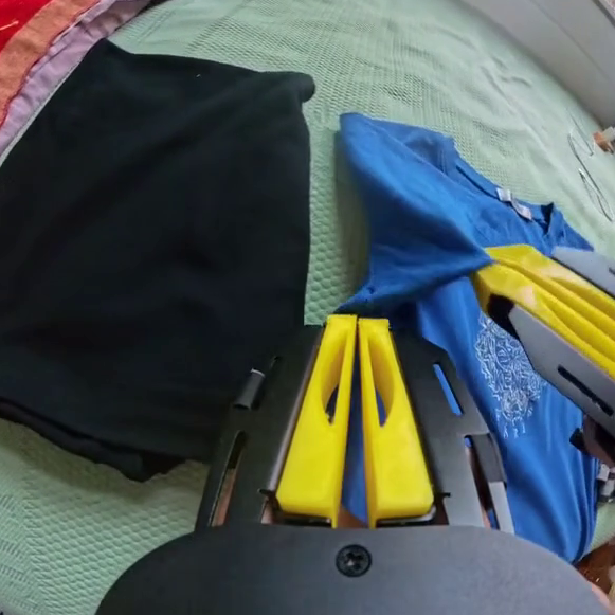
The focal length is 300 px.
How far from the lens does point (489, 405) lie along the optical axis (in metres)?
0.272

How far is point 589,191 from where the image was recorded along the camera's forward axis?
0.580 m

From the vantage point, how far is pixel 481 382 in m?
0.277

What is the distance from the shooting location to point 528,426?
0.962 feet

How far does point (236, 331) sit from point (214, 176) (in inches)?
5.49

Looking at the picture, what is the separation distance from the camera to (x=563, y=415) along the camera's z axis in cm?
31.4

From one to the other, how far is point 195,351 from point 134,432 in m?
0.068

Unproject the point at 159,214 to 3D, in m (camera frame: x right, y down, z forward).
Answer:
(-0.121, -0.076, 0.222)

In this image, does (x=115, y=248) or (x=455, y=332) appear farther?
(x=455, y=332)

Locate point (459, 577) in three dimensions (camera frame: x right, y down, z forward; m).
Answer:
(0.026, 0.050, 0.035)

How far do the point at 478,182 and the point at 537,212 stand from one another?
0.509 ft

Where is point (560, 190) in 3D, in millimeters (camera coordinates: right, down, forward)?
(548, -284, 479)

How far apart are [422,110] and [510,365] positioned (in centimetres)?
39.4

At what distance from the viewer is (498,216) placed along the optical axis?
350 mm

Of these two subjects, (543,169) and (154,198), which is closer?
(154,198)

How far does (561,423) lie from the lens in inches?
12.22

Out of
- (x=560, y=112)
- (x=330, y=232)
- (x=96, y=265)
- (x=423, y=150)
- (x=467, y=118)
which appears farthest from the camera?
(x=560, y=112)

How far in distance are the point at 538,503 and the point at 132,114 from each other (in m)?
0.669

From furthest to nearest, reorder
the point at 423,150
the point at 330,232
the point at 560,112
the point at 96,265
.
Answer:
the point at 560,112 → the point at 423,150 → the point at 330,232 → the point at 96,265

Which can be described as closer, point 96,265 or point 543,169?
point 96,265

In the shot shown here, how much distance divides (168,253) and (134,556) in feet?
0.831

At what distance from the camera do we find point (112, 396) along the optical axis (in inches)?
6.83

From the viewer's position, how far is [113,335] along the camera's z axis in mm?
188
